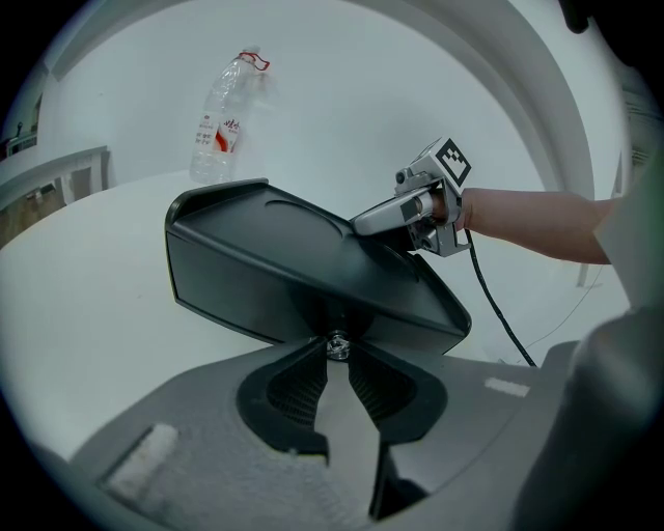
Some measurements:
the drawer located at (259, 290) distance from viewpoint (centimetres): 8.9
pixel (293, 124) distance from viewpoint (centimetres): 26.2
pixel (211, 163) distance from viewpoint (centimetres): 23.6
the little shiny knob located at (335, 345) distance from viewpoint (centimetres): 9.5
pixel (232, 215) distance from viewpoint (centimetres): 9.9
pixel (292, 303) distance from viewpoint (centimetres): 9.4
